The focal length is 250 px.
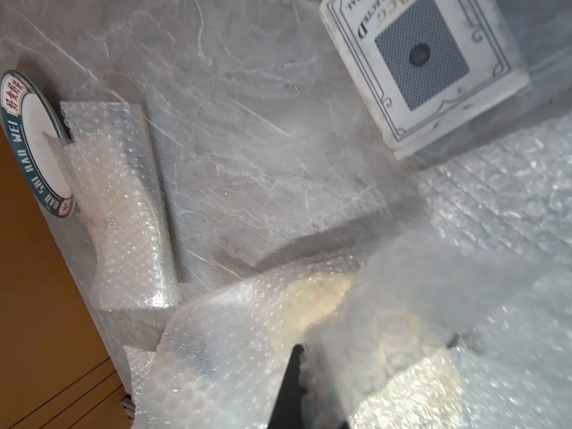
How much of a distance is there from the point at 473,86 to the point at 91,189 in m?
0.362

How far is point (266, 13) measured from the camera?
0.595 feet

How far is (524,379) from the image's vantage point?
0.485ft

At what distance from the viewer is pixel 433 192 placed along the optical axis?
148mm

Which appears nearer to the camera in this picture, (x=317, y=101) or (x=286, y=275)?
(x=317, y=101)

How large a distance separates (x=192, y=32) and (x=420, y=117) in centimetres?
20.1

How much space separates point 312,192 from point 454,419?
186 mm

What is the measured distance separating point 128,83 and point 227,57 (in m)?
0.149

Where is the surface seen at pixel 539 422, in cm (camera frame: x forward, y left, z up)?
(14.9, -16.4, -12.6)

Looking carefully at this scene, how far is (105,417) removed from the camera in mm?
636

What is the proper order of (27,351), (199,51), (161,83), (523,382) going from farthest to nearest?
(27,351) > (161,83) > (199,51) > (523,382)

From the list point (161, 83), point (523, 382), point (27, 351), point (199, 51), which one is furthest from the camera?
point (27, 351)

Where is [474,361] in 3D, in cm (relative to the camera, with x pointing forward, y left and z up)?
(16.2, -12.9, -9.4)

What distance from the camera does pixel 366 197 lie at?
17.5 cm

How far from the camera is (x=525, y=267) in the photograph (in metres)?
0.131

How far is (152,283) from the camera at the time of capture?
304mm

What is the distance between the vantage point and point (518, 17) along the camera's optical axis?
0.111m

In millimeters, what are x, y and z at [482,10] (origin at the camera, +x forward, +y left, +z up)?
(103, -86, 83)

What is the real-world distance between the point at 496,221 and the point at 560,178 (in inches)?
1.31

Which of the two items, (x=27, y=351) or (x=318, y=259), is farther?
(x=27, y=351)

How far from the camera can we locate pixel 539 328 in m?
0.136

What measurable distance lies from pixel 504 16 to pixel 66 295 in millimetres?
816

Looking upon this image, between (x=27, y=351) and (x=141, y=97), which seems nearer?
(x=141, y=97)
